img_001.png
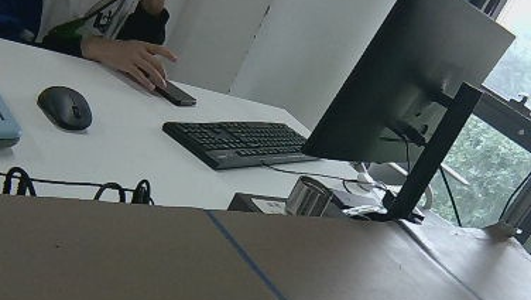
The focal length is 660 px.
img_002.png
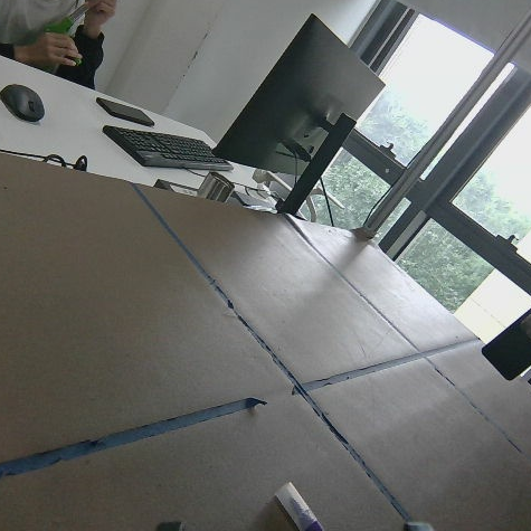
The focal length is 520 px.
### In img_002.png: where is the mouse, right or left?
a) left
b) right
a

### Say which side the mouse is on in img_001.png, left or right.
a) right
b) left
b

